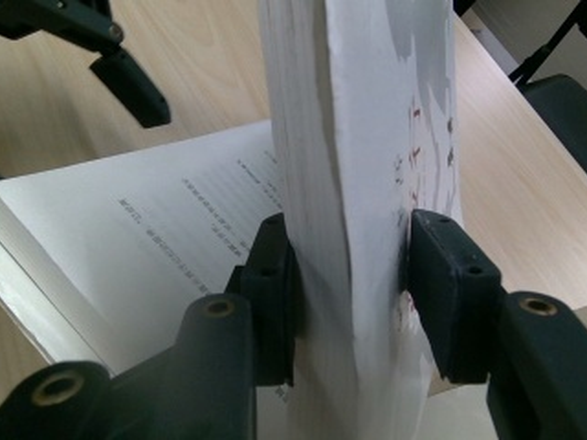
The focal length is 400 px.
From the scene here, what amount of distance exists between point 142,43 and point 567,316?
30.3 centimetres

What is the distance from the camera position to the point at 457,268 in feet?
0.24

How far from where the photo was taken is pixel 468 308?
7.2cm

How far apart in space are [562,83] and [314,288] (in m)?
1.24

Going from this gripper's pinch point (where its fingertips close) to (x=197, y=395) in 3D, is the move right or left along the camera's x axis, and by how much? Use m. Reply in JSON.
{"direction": "left", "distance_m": 0.028}

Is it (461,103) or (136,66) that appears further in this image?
(461,103)

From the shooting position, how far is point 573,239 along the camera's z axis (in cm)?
35.2

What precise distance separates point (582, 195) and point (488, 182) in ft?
0.44

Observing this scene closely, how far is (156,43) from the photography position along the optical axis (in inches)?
11.43

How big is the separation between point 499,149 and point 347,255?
36.6cm

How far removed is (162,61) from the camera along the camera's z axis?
28.4 centimetres

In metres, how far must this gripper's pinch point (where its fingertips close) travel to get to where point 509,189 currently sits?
0.30

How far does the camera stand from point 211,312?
67 millimetres

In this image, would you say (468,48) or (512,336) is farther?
(468,48)

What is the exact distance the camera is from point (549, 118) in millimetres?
907

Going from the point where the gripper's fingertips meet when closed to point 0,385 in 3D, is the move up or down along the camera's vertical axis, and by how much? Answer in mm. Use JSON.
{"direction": "down", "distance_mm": 62}

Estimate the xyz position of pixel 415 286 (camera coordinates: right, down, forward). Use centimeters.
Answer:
(3.0, 1.6, 9.5)

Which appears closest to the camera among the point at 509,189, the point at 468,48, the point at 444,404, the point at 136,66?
the point at 136,66

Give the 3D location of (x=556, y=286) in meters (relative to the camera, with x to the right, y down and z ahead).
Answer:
(0.218, 0.055, 0.314)

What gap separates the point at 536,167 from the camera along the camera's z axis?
38.6 centimetres

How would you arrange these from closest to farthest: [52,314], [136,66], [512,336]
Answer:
1. [512,336]
2. [52,314]
3. [136,66]

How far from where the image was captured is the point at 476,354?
74 mm

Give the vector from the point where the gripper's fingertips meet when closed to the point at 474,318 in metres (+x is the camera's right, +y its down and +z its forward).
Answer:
(0.017, 0.012, -0.039)

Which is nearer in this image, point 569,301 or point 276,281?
point 276,281

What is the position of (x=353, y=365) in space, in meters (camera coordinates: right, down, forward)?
(0.012, 0.030, 0.082)

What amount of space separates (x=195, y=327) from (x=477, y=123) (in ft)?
1.29

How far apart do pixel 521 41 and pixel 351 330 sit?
1771 millimetres
